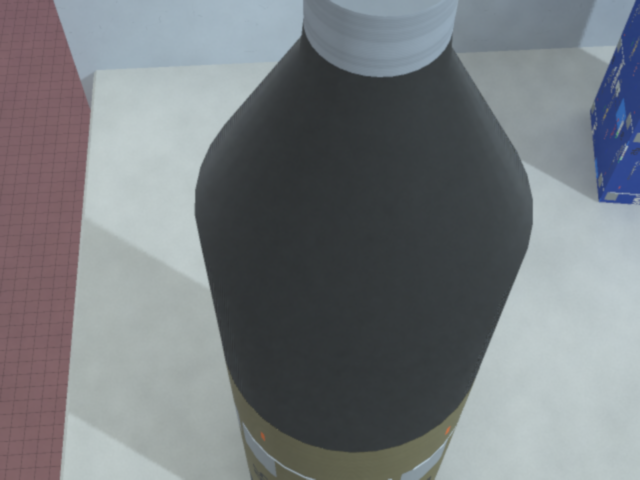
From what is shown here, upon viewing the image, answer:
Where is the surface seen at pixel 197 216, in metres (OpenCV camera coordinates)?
(-0.031, -0.006, 0.227)

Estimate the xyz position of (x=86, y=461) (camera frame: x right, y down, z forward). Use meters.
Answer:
(-0.113, 0.107, 0.431)

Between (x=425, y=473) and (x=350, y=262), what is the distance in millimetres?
160

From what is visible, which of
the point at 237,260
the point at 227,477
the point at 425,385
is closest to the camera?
the point at 237,260

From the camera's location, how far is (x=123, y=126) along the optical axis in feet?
1.761

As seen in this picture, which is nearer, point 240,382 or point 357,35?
point 357,35

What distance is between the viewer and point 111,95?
549mm

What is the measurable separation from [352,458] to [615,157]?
0.903 feet

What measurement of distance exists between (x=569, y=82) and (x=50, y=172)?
122.5 centimetres

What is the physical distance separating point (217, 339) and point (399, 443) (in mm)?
206

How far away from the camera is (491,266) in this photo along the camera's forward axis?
0.211 m

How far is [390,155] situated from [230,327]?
0.080m

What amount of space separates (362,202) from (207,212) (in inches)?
1.93

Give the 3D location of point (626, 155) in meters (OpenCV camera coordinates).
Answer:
(0.162, -0.045, 0.470)

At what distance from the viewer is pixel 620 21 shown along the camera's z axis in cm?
55.4

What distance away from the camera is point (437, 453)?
31.9cm

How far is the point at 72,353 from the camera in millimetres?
461

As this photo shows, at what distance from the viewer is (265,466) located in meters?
0.331

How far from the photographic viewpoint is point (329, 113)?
0.181 meters

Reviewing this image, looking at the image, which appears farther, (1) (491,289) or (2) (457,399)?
(2) (457,399)

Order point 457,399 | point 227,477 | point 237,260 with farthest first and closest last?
point 227,477 > point 457,399 > point 237,260

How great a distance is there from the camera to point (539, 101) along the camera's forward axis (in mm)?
548
